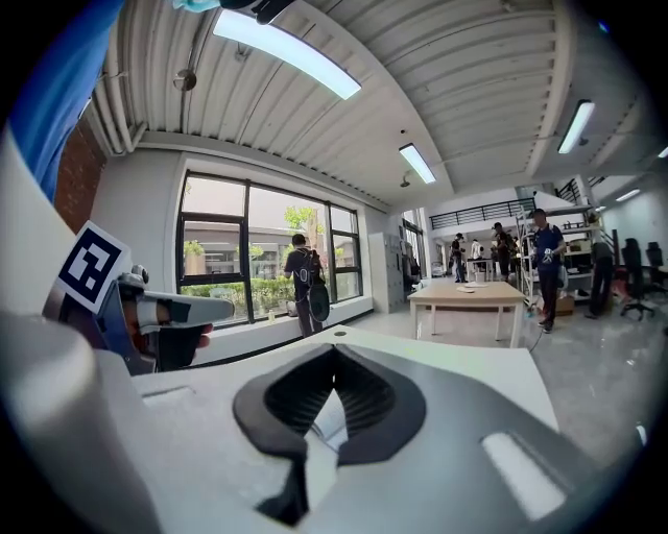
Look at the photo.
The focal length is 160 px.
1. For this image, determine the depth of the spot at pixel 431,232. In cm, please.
517.5 centimeters
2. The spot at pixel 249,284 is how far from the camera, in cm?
221.0 centimeters
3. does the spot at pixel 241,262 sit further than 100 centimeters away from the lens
yep
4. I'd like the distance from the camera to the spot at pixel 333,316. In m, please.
2.974 meters
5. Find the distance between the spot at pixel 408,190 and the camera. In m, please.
3.627 meters
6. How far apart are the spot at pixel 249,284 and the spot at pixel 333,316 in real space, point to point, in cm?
162.1 centimeters
